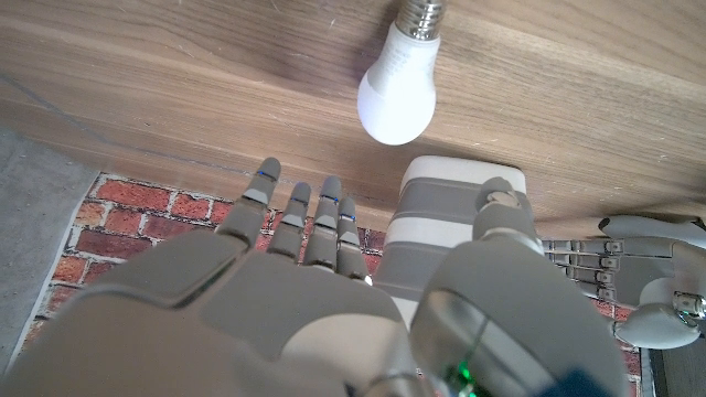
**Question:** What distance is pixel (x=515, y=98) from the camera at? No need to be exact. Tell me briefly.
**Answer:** Approximately 21 cm.

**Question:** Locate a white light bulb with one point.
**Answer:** (x=400, y=84)

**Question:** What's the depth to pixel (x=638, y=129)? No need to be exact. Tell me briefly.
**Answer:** Somewhere near 21 cm.

